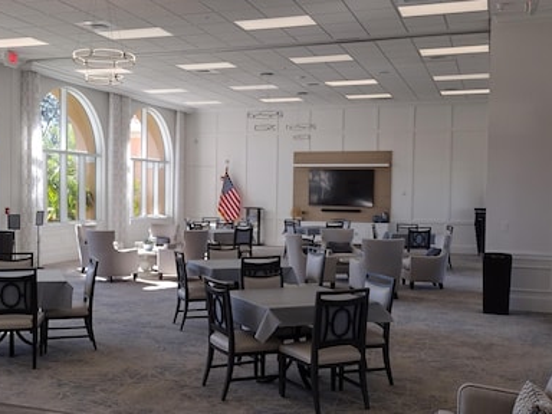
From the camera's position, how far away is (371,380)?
222 inches

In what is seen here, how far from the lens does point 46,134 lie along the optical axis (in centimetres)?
1390

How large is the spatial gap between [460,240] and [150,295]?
10.0m

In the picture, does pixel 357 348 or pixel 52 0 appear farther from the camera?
pixel 52 0

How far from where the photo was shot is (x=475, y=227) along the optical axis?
17097mm

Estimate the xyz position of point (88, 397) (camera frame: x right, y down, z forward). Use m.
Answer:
(-1.41, 1.43, 5.02)

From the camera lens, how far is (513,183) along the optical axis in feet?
30.1

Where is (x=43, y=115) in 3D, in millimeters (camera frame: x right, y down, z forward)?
(-4836, -1904, 13876)

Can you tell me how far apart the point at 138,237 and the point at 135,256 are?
6114 millimetres

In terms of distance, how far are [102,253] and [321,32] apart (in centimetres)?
486

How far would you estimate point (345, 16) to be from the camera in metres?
8.98

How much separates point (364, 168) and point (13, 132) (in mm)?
9280

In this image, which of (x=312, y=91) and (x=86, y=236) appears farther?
(x=312, y=91)

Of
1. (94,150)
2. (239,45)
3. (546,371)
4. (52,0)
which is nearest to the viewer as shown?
(546,371)

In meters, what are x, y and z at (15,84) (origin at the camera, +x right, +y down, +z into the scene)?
(-4.80, -2.26, 12.23)

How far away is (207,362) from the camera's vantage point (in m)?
5.39

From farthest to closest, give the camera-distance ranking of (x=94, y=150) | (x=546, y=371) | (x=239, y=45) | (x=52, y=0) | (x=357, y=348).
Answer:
(x=94, y=150) → (x=239, y=45) → (x=52, y=0) → (x=546, y=371) → (x=357, y=348)

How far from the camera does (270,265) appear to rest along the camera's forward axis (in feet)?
22.6

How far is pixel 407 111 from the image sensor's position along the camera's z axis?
17.7 meters

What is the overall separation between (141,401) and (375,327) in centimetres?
229

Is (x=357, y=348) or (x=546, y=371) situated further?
(x=546, y=371)

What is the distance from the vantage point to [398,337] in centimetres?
738

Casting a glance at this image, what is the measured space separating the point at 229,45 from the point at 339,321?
693 cm
